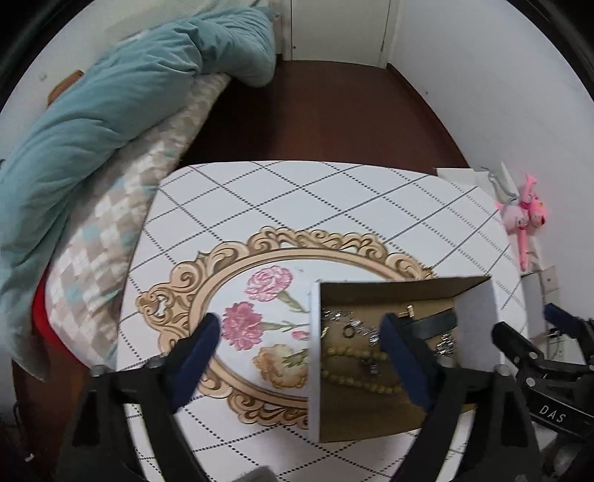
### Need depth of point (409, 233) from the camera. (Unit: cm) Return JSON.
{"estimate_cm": 25.9}

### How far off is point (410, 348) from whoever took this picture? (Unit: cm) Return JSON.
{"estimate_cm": 7.8}

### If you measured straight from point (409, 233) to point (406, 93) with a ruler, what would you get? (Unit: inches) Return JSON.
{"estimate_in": 66.8}

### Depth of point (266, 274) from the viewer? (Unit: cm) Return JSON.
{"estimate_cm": 23.7}

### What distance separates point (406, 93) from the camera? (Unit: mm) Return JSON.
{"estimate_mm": 1273}

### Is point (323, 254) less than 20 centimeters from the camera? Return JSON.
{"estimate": false}

